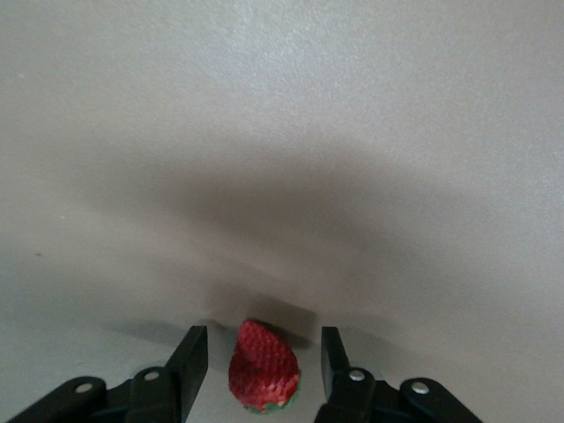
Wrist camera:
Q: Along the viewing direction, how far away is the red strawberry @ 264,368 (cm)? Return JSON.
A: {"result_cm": 13.9}
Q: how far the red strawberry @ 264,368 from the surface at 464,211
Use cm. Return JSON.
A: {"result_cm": 10.6}
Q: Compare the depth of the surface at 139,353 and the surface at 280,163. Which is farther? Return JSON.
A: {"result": "surface at 139,353"}
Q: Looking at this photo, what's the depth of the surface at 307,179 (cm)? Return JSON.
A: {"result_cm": 14.1}
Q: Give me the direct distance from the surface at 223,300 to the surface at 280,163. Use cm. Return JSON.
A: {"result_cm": 6.7}
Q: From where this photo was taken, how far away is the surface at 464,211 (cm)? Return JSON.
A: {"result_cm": 14.4}
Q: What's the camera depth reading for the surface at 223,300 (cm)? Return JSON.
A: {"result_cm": 15.6}
